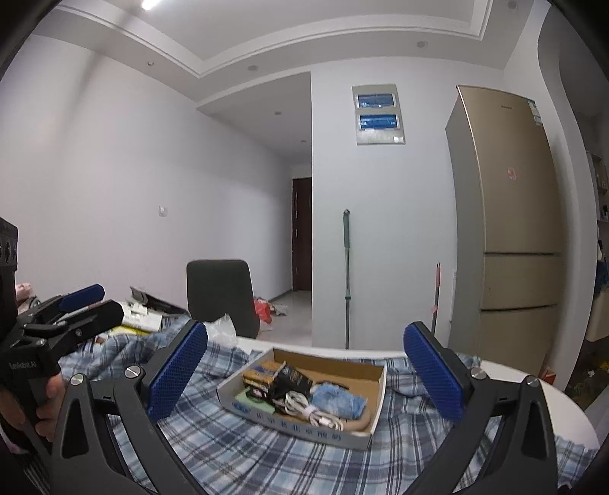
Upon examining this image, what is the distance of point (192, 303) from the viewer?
113.1 cm

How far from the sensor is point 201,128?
6.755ft

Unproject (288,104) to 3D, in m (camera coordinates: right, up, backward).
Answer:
(-0.159, 1.591, -2.112)

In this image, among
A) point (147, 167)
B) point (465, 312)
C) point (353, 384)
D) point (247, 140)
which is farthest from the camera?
point (247, 140)

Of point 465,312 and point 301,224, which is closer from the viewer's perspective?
point 465,312

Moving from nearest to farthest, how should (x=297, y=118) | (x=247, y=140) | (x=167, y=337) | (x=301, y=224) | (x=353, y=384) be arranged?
(x=353, y=384) < (x=167, y=337) < (x=297, y=118) < (x=247, y=140) < (x=301, y=224)

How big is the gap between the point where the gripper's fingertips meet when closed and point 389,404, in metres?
0.322

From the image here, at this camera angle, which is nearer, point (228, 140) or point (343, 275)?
point (343, 275)

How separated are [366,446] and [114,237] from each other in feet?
6.042

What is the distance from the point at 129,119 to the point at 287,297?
11.425ft

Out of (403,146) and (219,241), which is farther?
(219,241)

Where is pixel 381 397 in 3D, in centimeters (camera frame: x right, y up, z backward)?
(11.7, -21.3, -28.7)

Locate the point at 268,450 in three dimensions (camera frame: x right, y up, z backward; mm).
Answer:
(-46, -258, -225)

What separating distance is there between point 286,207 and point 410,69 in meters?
3.274

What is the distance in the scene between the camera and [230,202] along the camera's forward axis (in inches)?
104.82

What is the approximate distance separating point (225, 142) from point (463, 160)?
2483mm

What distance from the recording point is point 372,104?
134.6 centimetres

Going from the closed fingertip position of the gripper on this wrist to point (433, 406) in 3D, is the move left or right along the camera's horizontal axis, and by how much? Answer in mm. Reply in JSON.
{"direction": "right", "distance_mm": 216}

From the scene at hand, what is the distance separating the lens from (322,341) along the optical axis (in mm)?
1556

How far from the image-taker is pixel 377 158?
1382 mm

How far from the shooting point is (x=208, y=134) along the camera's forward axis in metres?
2.175

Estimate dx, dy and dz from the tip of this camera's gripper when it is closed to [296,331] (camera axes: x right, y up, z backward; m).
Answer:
(-0.077, -0.841, -2.453)

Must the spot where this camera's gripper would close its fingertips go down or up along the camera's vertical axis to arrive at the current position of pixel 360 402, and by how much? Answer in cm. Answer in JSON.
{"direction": "down", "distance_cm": 17.9}

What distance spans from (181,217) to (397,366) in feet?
6.914

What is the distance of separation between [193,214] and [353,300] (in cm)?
168.7

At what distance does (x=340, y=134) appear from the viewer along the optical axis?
1.453 meters

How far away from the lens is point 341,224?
1493 mm
